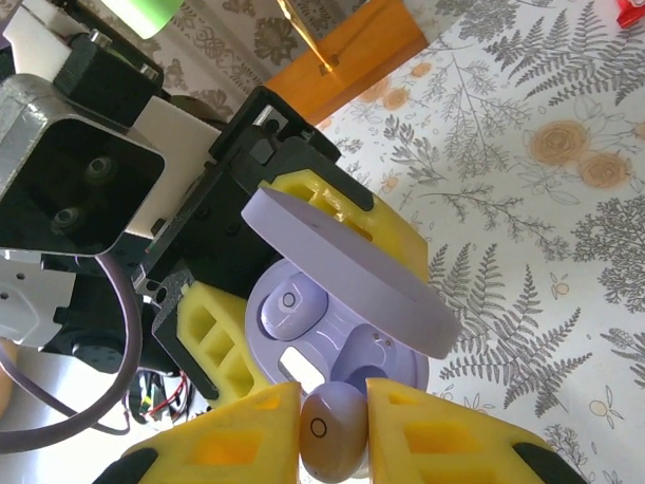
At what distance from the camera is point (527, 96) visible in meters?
0.342

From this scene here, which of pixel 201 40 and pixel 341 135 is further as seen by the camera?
pixel 201 40

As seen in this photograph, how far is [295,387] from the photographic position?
8.5cm

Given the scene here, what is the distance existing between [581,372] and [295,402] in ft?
0.768

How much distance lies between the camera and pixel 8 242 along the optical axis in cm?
10.5

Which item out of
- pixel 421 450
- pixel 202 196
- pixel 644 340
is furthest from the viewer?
pixel 644 340

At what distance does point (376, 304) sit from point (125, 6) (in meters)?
0.476

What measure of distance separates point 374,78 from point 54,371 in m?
0.609

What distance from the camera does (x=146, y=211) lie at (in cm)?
16.0

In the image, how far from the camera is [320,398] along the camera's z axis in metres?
0.088

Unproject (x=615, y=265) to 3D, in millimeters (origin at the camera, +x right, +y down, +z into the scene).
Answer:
(185, 15, 255)

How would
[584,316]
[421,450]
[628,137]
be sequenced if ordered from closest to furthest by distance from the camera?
[421,450] < [584,316] < [628,137]

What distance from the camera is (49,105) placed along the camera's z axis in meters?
0.099

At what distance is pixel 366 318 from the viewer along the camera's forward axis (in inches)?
3.17

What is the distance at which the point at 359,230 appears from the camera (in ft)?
0.404

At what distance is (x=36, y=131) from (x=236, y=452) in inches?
3.35

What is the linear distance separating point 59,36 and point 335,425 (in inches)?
5.10

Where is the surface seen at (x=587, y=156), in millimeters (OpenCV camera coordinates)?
(192, -62, 293)

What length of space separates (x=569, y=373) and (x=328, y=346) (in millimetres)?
206

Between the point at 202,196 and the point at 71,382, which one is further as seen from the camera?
the point at 71,382

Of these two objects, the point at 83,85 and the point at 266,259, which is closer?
the point at 83,85

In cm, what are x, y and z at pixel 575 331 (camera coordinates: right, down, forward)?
(15.8, 5.6, 25.3)

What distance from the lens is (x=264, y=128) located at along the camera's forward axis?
0.158m
